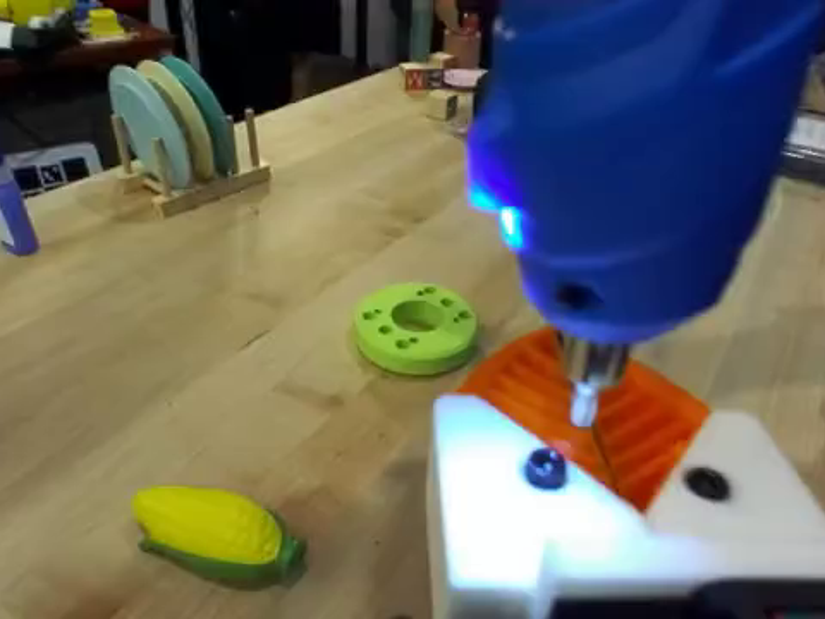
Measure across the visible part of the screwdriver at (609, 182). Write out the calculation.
Physical size ≈ 4.4 cm
Opposite edges: (469, 135), (754, 231)
Size in pixels = √((754 - 469)² + (231 - 135)²) = 301 px
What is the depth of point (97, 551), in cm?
31.2
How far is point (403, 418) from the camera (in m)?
0.396
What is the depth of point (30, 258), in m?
0.516
